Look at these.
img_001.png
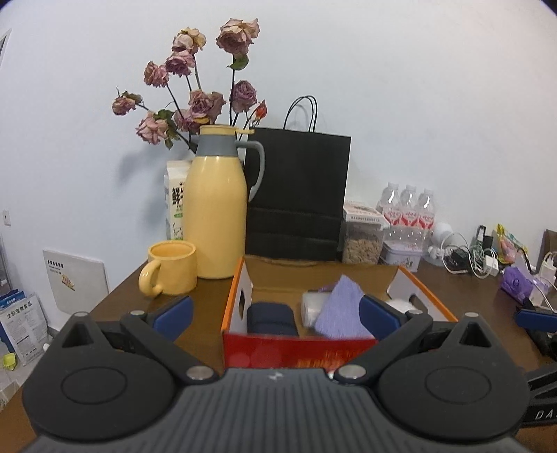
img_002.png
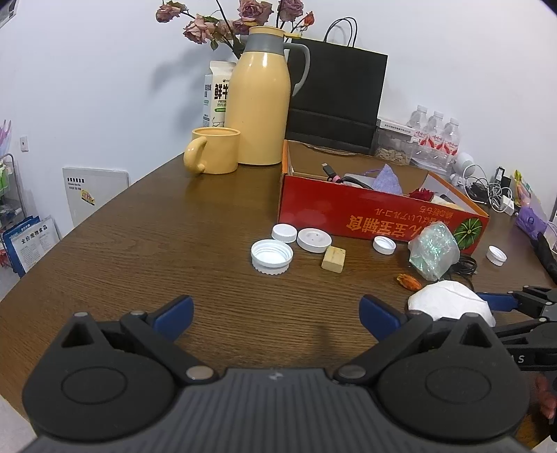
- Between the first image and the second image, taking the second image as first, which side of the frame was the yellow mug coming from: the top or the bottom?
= the top
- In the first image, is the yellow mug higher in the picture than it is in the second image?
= no
